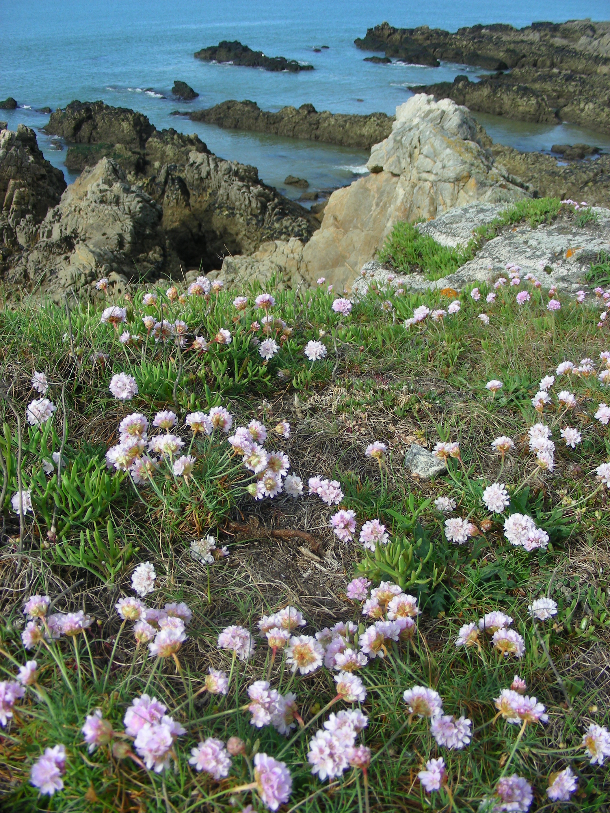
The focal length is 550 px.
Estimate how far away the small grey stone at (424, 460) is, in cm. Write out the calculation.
Edges: (408, 449), (443, 471)
Real size ≈ 21.0 cm
Apparent size = √((443 − 408)² + (471 − 449)²) = 41 px
Distance from the camera = focal length × real size ÷ apparent size = 550 × 21.0 ÷ 41 = 281.7 cm
